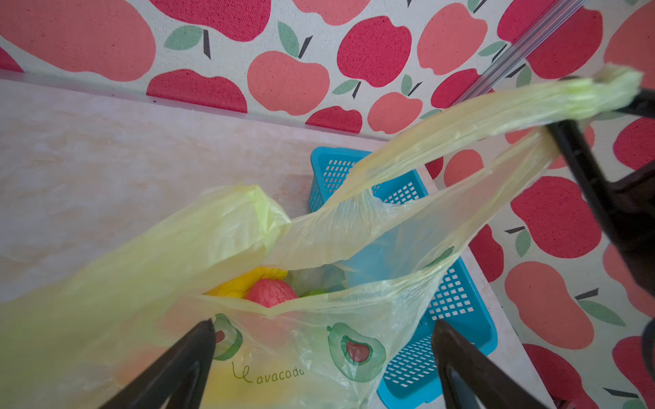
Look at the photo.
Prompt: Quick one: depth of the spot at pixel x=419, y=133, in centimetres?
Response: About 11.8 centimetres from the camera.

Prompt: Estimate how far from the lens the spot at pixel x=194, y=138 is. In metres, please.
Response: I'd say 0.415 metres.

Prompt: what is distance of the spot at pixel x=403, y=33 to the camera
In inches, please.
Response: About 19.4 inches from the camera.

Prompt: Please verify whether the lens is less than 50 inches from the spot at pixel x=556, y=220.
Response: yes

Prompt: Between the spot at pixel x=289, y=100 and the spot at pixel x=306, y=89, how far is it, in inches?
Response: About 1.8 inches apart.

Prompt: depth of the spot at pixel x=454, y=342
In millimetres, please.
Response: Its depth is about 78 millimetres.

